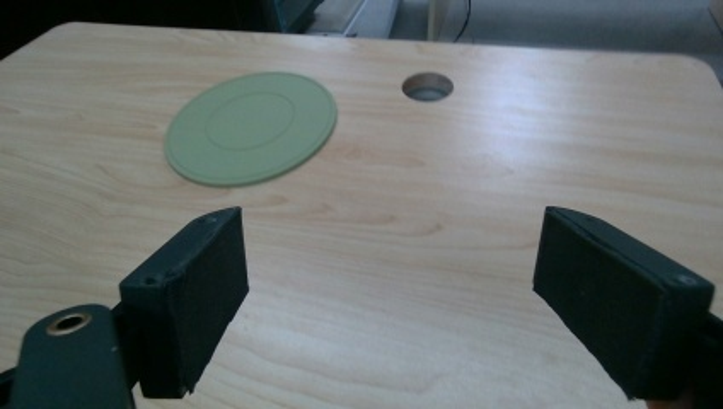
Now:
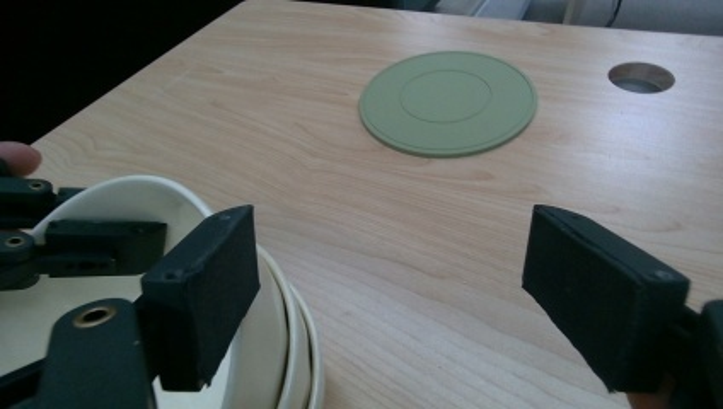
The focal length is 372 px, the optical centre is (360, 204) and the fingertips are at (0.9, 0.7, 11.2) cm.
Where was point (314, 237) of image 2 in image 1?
[99, 292]
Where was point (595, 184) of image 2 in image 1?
[377, 196]
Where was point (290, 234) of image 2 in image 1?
[73, 293]
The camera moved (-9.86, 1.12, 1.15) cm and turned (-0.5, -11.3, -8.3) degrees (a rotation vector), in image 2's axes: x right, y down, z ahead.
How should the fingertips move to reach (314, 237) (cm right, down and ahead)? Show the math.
Match in image 1: (99, 292)
Lens distortion: small
Corrected for the turn = (99, 292) rotated by (0.5, 11.3, 8.3) degrees = (188, 250)
Disparity in x = 188 - 314 = -126 px
Pixels from centre = 188 - 360 = -172 px
Depth = (focal length * move right - pixels from centre * move ahead) / disparity = (372 * (-9.86) - (-172) * 1.15) / (-126) = (-3667.92 - (-197.8)) / (-126) = -3470.12 / (-126) = 27.5 cm
Right of the camera = (x - centre x) * depth / focal length = (314 - 360) * 27.5 / 372 = -3.4 cm
Down from the camera = (y - centre y) * depth / focal length = (237 - 204) * 27.5 / 372 = 2.4 cm
Offset = (right, down, depth) - fingertips = (-3.4, 2.4, 27.5) - (0.9, 0.7, 11.2) = (-4.3, 1.7, 16.3) cm
Between the fingers? no
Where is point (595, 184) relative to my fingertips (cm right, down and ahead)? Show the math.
Match in image 1: (377, 196)
Lens distortion: small
Corrected for the turn = (377, 196) rotated by (0.5, 11.3, 8.3) degrees = (453, 201)
Disparity in x = 453 - 595 = -142 px
Pixels from centre = 453 - 360 = 93 px
Depth = (focal length * move right - pixels from centre * move ahead) / disparity = (372 * (-9.86) - 93 * 1.15) / (-142) = (-3667.92 - 106.95) / (-142) = -3774.87 / (-142) = 26.6 cm
Right of the camera ≈ 17.0 cm
Down from the camera ≈ -1.4 cm
Offset = (right, down, depth) - fingertips = (17.0, -1.4, 26.6) - (0.9, 0.7, 11.2) = (16.1, -2.1, 15.4) cm
Between the fingers? no
